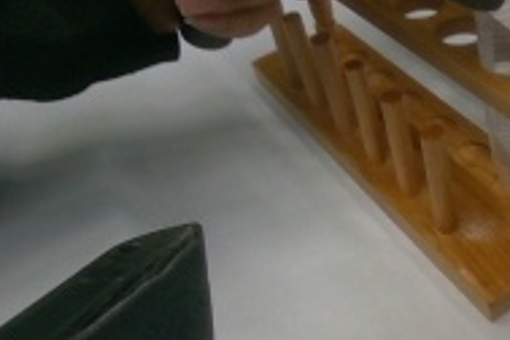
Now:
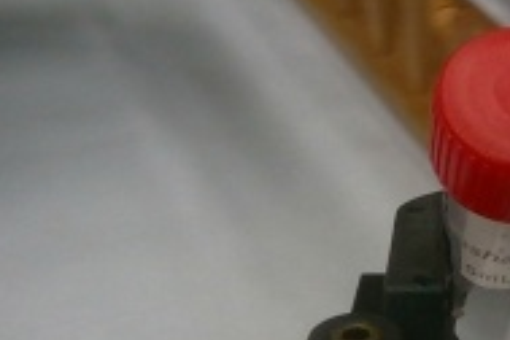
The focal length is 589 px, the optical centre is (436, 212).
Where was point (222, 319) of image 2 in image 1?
out of view
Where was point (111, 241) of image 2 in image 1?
out of view
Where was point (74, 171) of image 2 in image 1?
hidden
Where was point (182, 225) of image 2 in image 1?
hidden
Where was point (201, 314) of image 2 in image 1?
out of view
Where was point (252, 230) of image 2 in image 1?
[265, 328]
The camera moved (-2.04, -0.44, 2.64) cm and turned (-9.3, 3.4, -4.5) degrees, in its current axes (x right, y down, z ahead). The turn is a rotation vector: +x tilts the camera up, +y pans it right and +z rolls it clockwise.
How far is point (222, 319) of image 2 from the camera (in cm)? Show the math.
Same point in image 1: out of view, so can't triangulate
Estimated depth ~ 20.9 cm
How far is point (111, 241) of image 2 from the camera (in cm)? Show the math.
Same point in image 1: out of view, so can't triangulate
Estimated depth ~ 22.7 cm
